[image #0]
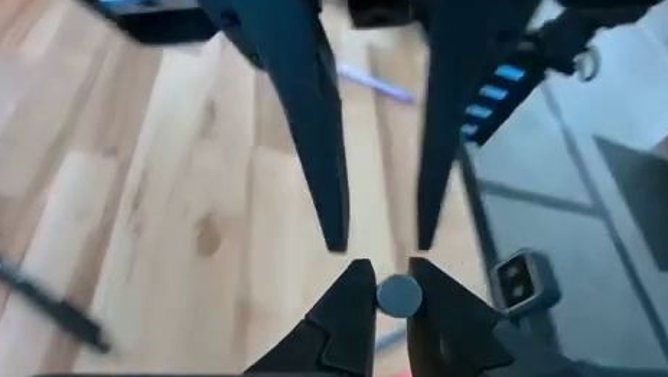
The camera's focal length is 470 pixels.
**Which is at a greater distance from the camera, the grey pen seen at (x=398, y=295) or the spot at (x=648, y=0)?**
The spot at (x=648, y=0)

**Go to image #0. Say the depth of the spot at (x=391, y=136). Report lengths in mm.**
500 millimetres

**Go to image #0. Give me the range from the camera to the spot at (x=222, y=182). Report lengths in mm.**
386 millimetres

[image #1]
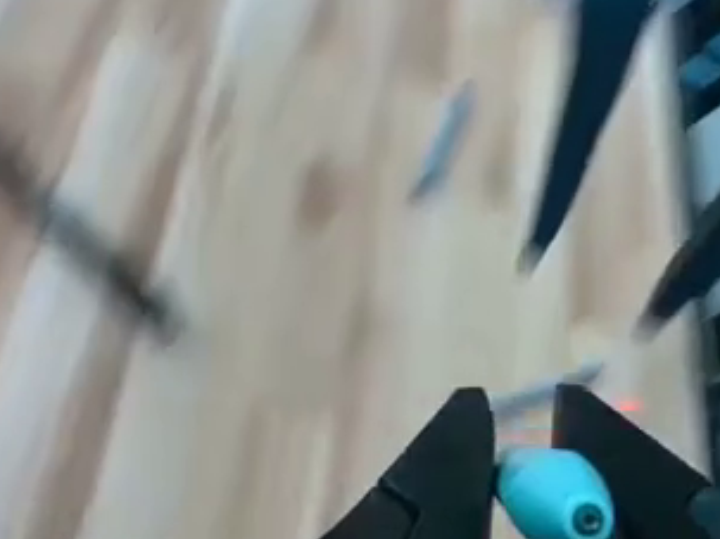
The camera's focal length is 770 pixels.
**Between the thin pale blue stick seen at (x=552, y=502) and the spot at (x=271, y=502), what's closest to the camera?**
The thin pale blue stick seen at (x=552, y=502)

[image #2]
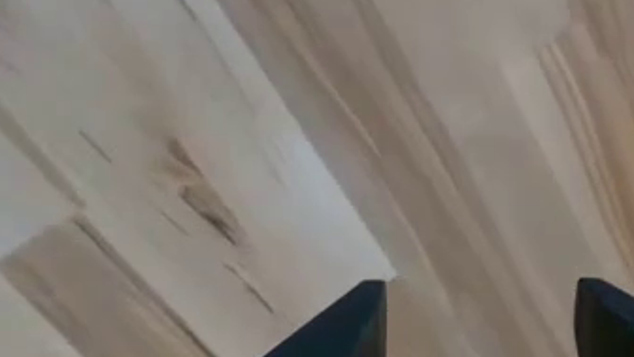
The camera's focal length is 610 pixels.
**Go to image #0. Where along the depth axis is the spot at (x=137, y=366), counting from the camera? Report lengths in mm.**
282 millimetres

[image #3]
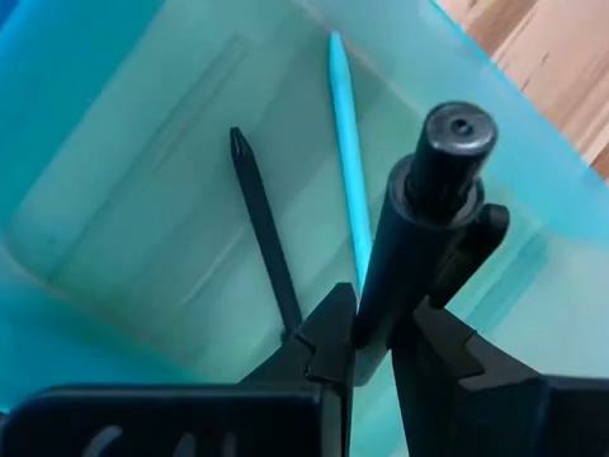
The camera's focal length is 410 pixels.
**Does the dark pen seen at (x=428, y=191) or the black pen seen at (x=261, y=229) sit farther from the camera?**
The black pen

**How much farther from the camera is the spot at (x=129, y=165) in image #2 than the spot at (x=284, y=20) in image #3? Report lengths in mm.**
79 millimetres

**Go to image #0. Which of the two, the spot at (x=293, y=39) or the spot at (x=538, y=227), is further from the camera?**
The spot at (x=538, y=227)

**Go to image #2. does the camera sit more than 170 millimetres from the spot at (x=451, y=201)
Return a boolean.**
True

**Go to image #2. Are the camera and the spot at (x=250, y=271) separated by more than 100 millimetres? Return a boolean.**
True

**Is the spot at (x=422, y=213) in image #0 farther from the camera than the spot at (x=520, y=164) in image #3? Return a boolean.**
False

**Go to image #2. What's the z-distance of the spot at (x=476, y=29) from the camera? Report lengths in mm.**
261 millimetres

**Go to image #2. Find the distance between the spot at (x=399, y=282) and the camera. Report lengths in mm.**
287 millimetres

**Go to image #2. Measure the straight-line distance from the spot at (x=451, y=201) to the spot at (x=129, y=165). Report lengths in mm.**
138 millimetres

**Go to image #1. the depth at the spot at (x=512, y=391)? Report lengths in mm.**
388 millimetres

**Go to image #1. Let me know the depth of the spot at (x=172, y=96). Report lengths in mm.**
376 millimetres

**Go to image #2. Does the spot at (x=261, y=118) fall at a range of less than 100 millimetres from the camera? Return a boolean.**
False

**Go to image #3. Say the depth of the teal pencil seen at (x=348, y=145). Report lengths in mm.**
196 millimetres

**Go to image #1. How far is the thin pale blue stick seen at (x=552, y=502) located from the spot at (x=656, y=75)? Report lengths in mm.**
557 millimetres

